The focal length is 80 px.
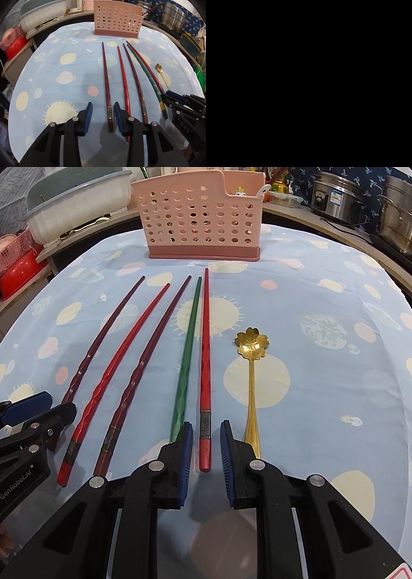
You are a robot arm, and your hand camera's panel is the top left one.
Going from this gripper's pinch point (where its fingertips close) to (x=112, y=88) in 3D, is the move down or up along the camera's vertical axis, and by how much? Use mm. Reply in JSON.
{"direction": "up", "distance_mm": 26}

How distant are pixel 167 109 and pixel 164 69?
0.124 m

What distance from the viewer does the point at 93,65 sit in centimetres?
17.3

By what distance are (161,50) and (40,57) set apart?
1.475ft

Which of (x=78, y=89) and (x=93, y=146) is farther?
(x=78, y=89)

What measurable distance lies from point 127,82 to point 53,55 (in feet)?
0.718

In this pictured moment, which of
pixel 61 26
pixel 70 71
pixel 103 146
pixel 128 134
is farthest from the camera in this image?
pixel 61 26

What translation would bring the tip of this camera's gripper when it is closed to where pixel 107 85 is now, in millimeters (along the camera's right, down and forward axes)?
(9, -31, 16)

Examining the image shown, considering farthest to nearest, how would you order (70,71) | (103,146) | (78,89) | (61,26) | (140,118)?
(61,26) > (70,71) > (78,89) > (140,118) > (103,146)

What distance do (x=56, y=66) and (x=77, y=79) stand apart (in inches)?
3.04

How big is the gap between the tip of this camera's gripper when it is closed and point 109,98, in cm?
1.5

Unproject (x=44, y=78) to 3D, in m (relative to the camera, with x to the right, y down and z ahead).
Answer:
(-0.139, -0.011, 0.151)

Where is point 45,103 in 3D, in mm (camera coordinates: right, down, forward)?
(-111, 39, 119)

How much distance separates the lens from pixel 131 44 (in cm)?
23.5

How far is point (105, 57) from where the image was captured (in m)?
0.188

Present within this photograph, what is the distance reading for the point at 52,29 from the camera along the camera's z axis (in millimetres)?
372

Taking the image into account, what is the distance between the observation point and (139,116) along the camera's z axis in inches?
4.57

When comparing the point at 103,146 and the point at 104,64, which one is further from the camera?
the point at 104,64

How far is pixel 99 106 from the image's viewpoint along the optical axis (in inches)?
4.92

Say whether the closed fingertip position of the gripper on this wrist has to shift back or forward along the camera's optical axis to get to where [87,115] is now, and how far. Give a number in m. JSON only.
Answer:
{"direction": "back", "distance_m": 0.041}

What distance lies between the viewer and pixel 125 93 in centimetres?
13.8

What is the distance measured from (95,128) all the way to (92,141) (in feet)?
0.072

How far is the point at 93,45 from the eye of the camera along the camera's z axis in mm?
219

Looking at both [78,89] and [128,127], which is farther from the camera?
[78,89]

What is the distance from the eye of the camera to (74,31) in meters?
0.275

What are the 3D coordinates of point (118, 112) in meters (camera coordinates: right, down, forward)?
(0.019, 0.036, 0.092)

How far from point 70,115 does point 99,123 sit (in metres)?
0.049
